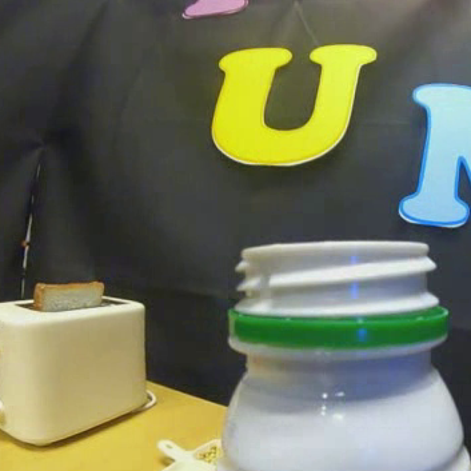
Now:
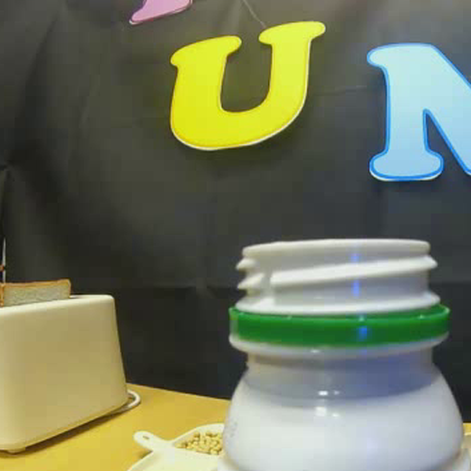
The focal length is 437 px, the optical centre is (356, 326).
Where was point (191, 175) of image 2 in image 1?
[226, 186]
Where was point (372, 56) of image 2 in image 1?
[418, 92]
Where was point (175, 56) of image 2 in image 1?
[224, 60]
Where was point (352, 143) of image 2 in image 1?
[387, 179]
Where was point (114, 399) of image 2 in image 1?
[134, 399]
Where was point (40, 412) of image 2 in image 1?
[69, 412]
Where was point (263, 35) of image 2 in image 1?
[314, 52]
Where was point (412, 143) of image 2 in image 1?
[443, 189]
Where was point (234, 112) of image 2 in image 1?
[276, 129]
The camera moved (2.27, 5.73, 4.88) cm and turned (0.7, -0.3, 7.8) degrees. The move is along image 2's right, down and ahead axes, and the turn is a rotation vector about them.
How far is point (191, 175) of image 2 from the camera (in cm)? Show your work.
Match in image 1: (226, 186)
Lens distortion: too large to triangulate
Depth ≈ 67.0 cm
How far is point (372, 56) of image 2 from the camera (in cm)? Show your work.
Match in image 1: (418, 92)
Lens distortion: too large to triangulate
Depth ≈ 57.8 cm
